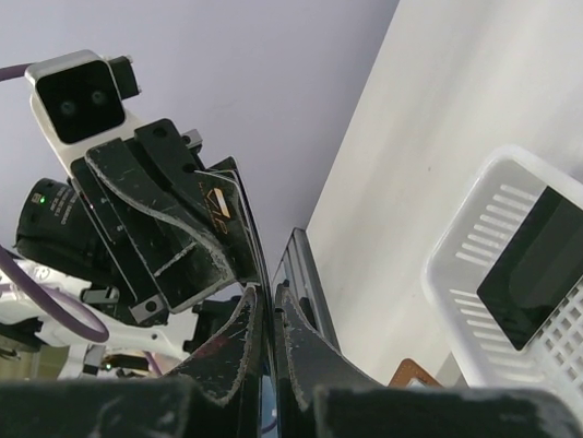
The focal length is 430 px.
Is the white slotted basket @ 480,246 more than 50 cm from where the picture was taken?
No

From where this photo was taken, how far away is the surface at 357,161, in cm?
Close to 59.3 cm.

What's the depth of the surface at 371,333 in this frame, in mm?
The camera is 416 mm from the surface at 371,333.

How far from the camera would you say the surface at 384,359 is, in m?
I'd estimate 0.378 m.

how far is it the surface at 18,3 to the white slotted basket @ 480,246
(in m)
Close to 0.704 m.

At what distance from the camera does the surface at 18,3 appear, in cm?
Depth: 62.0 cm.

